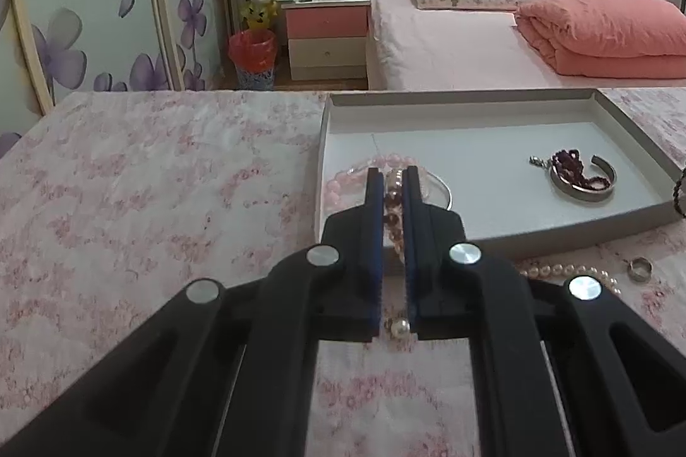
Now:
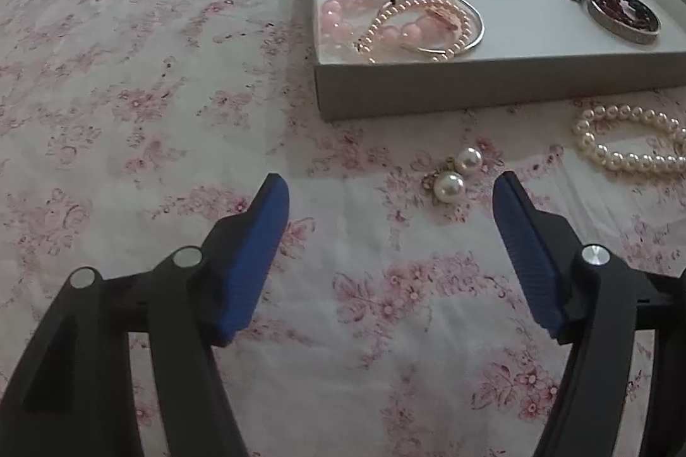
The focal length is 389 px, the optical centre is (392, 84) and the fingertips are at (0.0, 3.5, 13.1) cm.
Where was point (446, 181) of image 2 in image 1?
[398, 325]
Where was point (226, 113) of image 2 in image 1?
[252, 264]
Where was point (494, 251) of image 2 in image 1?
[428, 372]
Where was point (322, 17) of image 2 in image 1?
[325, 196]
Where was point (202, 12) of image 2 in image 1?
[234, 176]
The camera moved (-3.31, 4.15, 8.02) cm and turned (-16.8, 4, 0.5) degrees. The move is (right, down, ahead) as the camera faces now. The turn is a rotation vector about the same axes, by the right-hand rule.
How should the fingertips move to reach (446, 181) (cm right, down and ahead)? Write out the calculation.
Match in image 1: (398, 325)
Lens distortion: significant, but it mostly cancels in the depth
Without the rotation = (398, 325) rotated by (16.8, -4, -0.5) degrees = (373, 188)
Parallax in x = 373 − 446 = -73 px
Pixels from centre = 373 − 392 = -19 px
Depth = (focal length × move right − pixels from centre × move ahead) / parallax = (389 × (-3.31) − (-19) × 8.02) / (-73) = (-1287.59 − (-152.38)) / (-73) = -1135.21 / (-73) = 15.6 cm
Right of the camera = (x − centre x) × depth / focal length = (446 − 392) × 15.6 / 389 = 2.2 cm
Down from the camera = (y − centre y) × depth / focal length = (181 − 84) × 15.6 / 389 = 3.9 cm
Offset = (right, down, depth) − fingertips = (2.2, 3.9, 15.6) − (0.0, 3.5, 13.1) = (2.2, 0.4, 2.5) cm
Between the fingers? no
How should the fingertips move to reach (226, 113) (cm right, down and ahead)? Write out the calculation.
Match in image 1: (252, 264)
Lens distortion: too large to triangulate
Estimated depth ≈ 19.0 cm
Right of the camera ≈ -8.7 cm
Down from the camera ≈ 1.5 cm
Offset = (right, down, depth) − fingertips = (-8.7, 1.5, 19.0) − (0.0, 3.5, 13.1) = (-8.7, -2.0, 5.9) cm
Between the fingers? no
